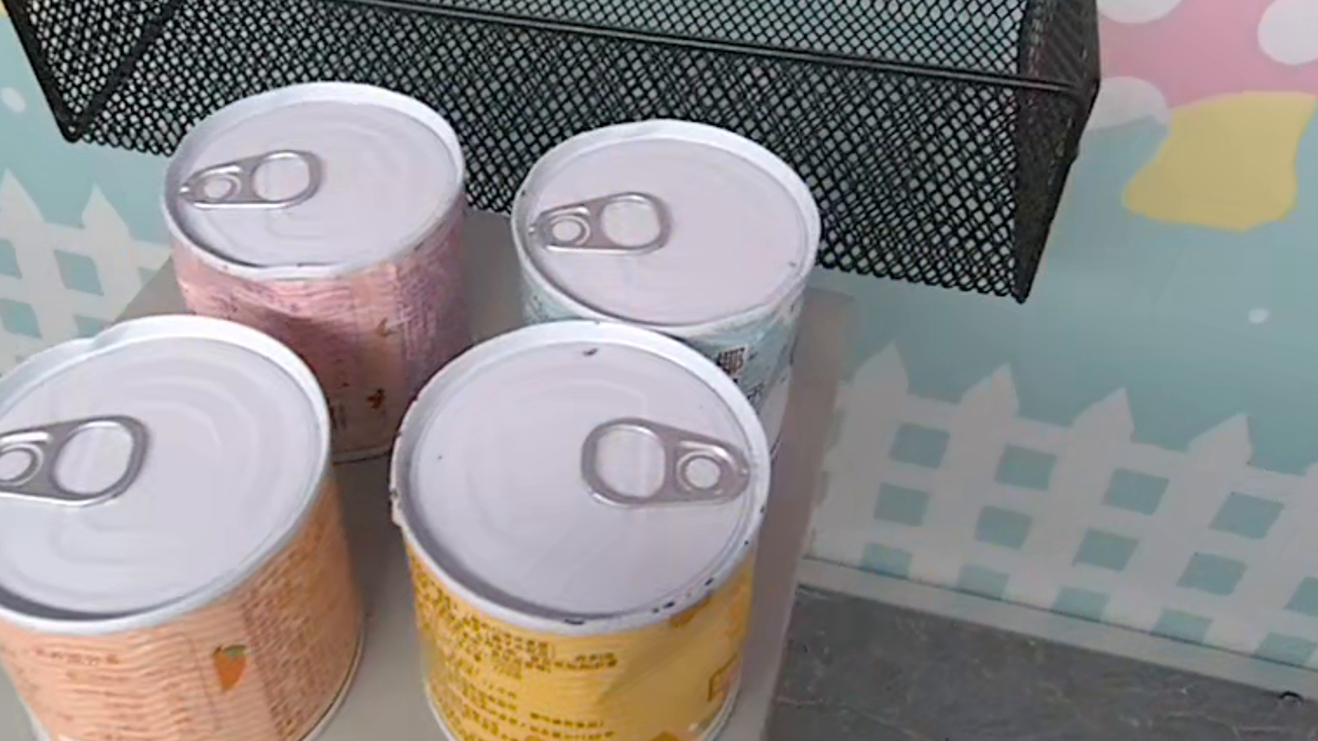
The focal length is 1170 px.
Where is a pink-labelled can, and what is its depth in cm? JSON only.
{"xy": [321, 178], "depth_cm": 29.6}
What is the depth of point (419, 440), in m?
0.240
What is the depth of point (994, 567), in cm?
72.6
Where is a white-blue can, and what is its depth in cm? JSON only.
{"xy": [670, 231], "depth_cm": 28.5}
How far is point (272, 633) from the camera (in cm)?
22.9
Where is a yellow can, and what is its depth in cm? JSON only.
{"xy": [577, 448], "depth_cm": 23.9}
